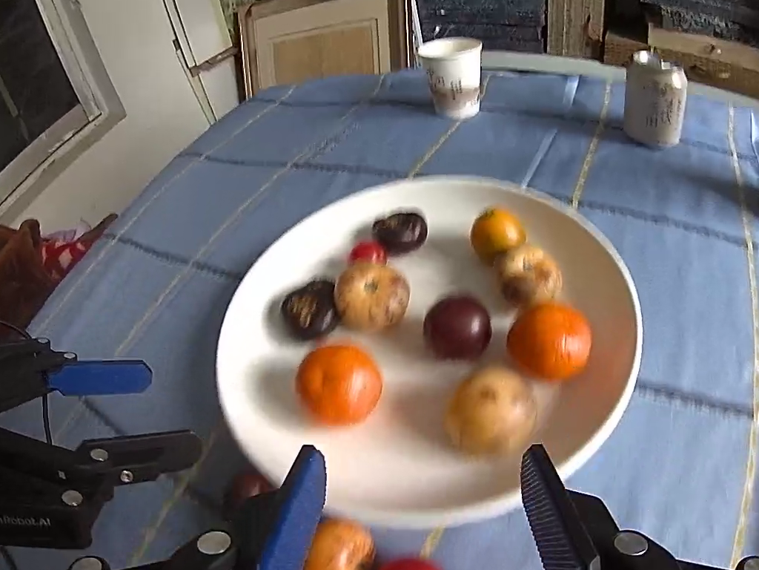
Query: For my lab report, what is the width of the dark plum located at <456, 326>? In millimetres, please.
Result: Roughly 39 mm
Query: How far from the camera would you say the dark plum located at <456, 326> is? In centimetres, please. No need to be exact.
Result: Roughly 25 cm
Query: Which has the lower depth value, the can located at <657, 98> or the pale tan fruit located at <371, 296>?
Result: The pale tan fruit
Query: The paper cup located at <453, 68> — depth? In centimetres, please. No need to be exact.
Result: Roughly 44 cm
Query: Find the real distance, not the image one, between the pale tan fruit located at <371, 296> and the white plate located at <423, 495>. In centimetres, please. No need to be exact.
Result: Roughly 12 cm
